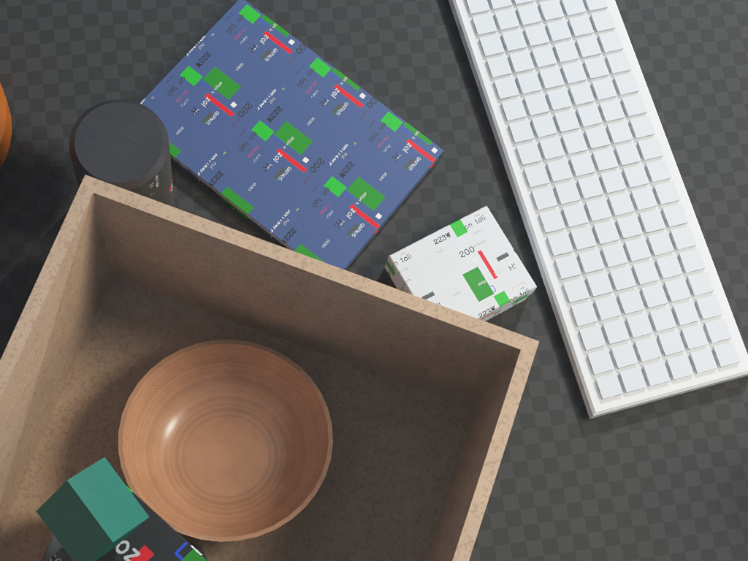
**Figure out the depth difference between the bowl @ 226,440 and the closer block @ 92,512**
Measured from the camera, the bowl @ 226,440 sits behind the block @ 92,512 by 16.6 centimetres.

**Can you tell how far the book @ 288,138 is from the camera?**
By my estimate, the book @ 288,138 is 105.6 centimetres from the camera.

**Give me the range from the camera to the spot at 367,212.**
The spot at 367,212 appears at a camera distance of 104.4 centimetres.

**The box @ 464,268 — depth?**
From where the picture was taken, the box @ 464,268 is about 102.1 centimetres away.

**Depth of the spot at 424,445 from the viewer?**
The camera sees the spot at 424,445 at a depth of 100.3 centimetres.

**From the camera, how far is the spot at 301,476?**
The distance from the camera to the spot at 301,476 is 96.1 centimetres.

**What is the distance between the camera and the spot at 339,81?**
From the lens, the spot at 339,81 is about 107.5 centimetres away.

